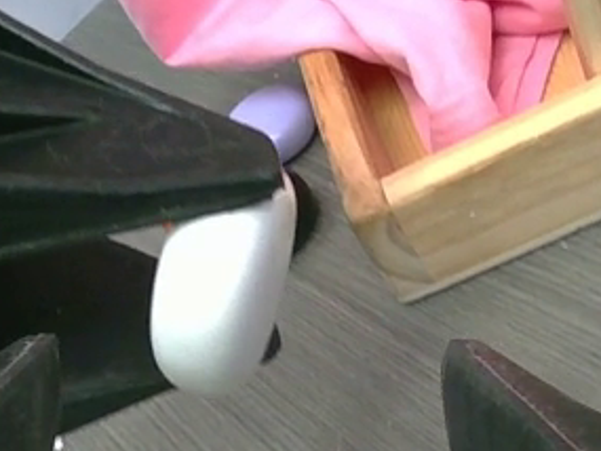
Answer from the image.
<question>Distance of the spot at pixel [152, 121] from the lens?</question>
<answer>Approx. 15.1 cm.</answer>
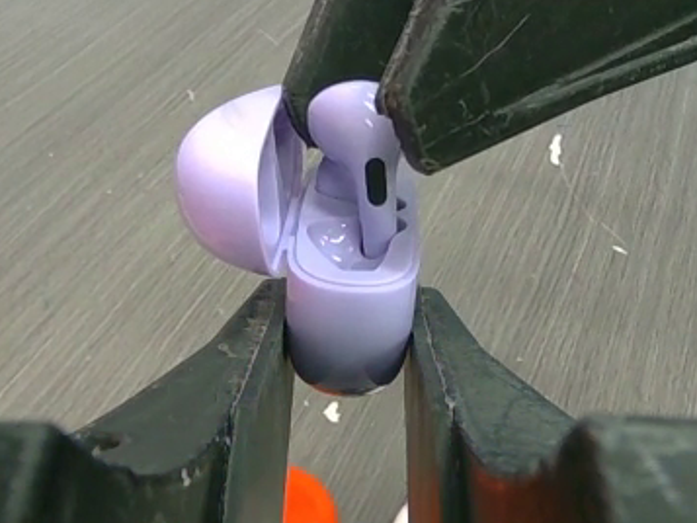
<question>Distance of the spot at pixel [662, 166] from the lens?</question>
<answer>Approx. 46.5 cm.</answer>
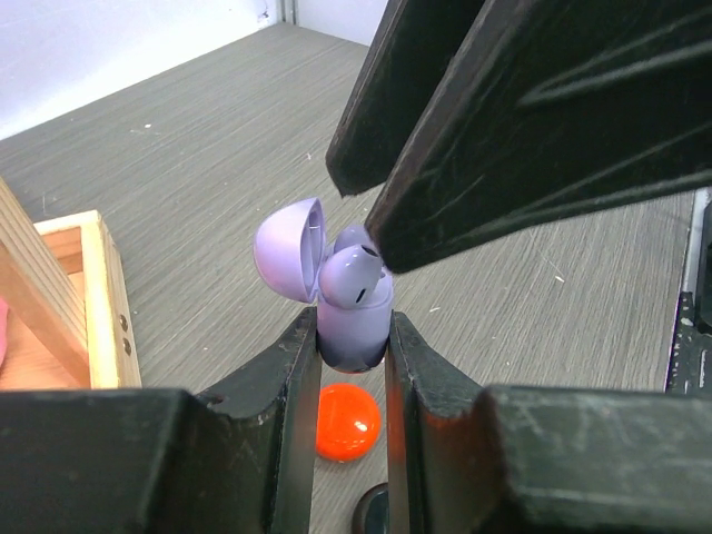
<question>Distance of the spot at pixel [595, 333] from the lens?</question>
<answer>Approx. 35.1 cm.</answer>
